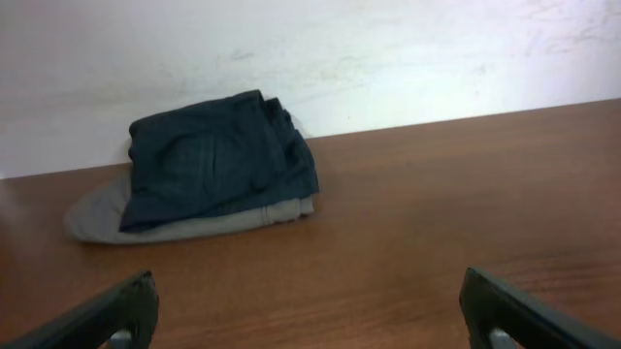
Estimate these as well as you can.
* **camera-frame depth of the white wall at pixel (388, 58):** 577 millimetres.
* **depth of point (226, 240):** 385 millimetres.
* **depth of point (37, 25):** 492 millimetres.
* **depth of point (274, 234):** 388 millimetres.
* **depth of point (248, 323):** 284 millimetres.
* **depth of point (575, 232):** 344 millimetres.
